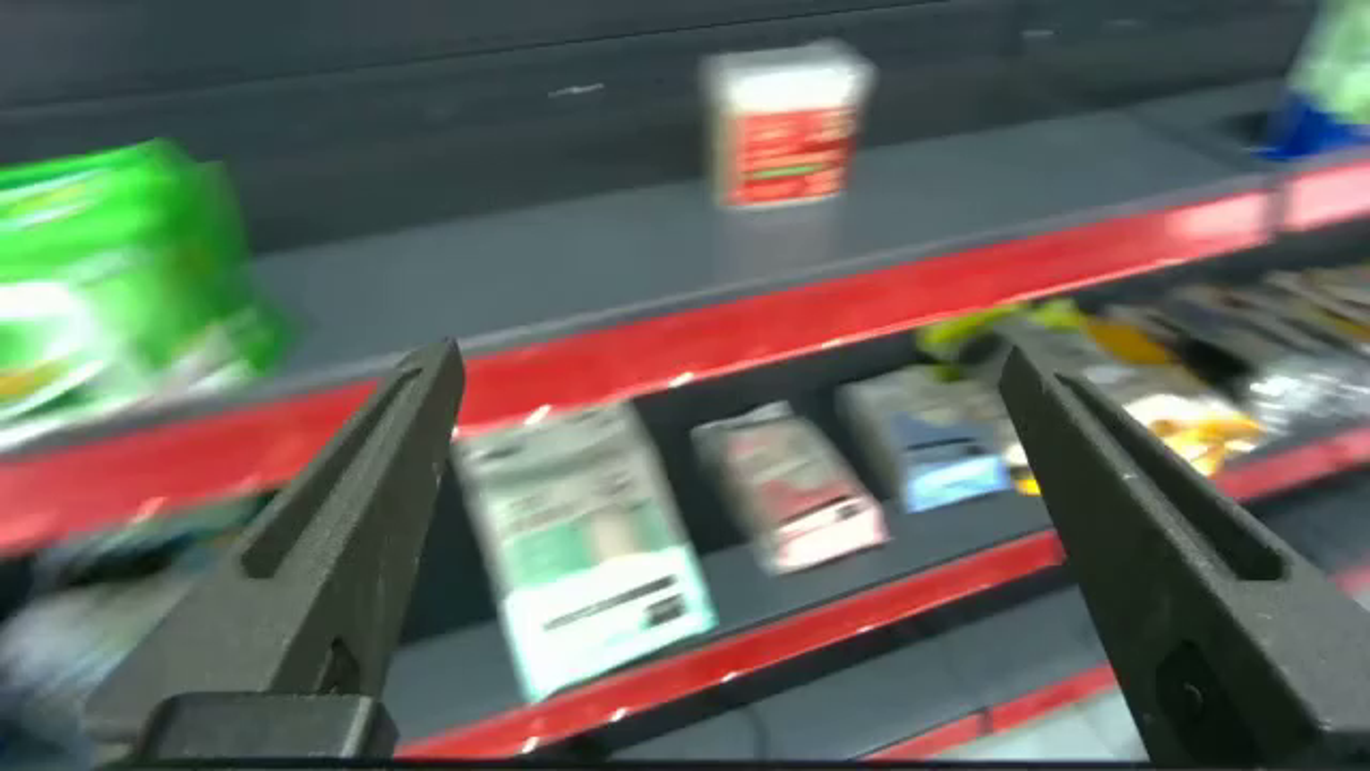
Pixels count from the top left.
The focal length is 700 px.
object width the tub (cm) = 9.4
